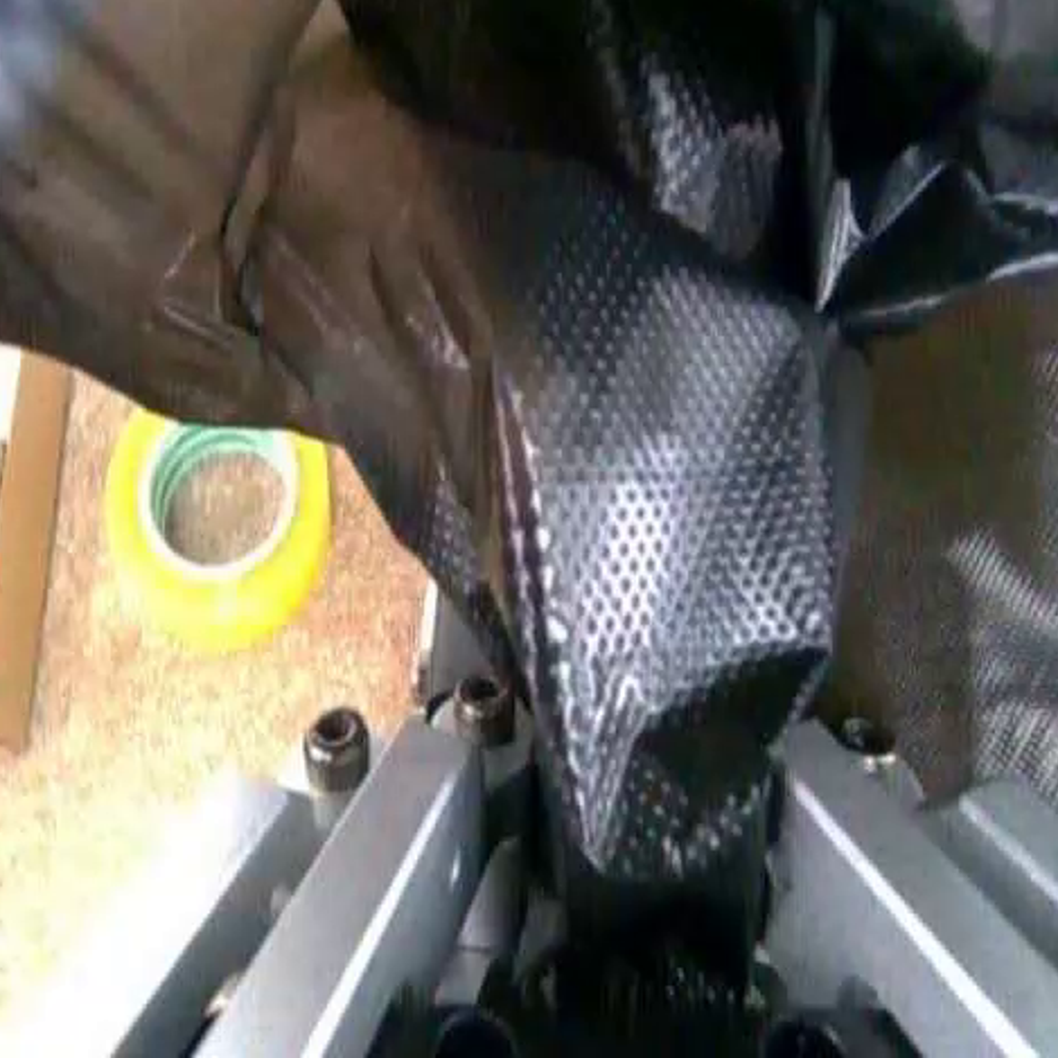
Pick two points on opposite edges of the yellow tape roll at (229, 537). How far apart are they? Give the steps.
Real span ≈ 12.0 cm
Opposite edges: (106, 519), (324, 551)
Span in pixels = sqrt((324 - 106)^2 + (551 - 519)^2) = 220 px
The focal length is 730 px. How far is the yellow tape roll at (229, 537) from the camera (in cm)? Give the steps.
Depth = focal length * real span / span in pixels = 730 * 12.0 / 220 = 39.8 cm
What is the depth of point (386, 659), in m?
0.437
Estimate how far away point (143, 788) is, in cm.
39.5
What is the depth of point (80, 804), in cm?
38.7
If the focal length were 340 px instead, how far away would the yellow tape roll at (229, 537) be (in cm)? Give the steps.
Depth = focal length * real span / span in pixels = 340 * 12.0 / 220 = 18.5 cm
